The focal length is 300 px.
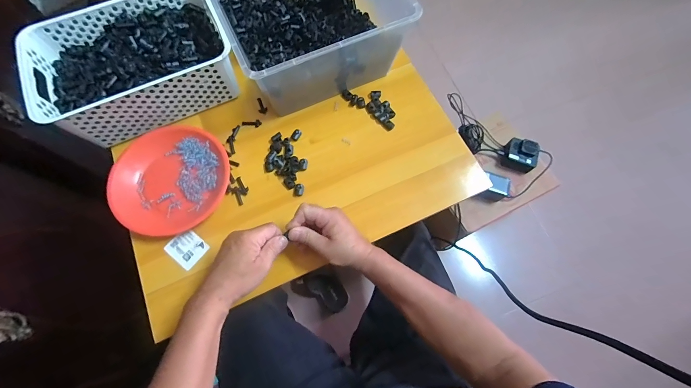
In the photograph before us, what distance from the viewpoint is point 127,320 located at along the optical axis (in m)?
0.574

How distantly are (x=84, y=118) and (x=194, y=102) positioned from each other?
159 millimetres

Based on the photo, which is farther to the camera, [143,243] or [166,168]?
[166,168]

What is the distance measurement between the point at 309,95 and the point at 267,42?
0.152 meters

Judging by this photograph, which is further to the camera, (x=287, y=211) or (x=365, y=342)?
(x=365, y=342)

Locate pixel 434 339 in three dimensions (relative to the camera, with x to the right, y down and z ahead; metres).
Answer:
(0.118, 0.194, 0.395)

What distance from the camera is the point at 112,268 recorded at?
0.582 m

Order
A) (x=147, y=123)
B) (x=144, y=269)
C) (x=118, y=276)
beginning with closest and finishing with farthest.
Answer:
(x=144, y=269) → (x=147, y=123) → (x=118, y=276)

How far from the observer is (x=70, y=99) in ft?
1.596

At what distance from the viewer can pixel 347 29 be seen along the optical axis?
0.606 m

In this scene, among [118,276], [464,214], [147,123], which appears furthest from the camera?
[464,214]

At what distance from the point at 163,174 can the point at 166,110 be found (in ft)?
0.368

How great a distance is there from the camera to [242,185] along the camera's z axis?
0.514 meters

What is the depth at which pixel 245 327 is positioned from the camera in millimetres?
478

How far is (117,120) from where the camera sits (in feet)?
1.611

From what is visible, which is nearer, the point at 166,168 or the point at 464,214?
the point at 166,168

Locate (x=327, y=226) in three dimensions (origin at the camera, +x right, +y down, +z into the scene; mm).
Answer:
(-25, 46, 424)

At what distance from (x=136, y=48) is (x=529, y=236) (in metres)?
1.915

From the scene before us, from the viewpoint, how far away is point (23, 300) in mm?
450

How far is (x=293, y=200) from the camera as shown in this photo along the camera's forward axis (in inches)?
20.21

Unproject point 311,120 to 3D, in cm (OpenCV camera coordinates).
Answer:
(-6.4, -13.9, 56.1)

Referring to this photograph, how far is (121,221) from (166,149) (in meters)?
0.145

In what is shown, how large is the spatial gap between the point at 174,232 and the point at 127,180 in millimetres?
120
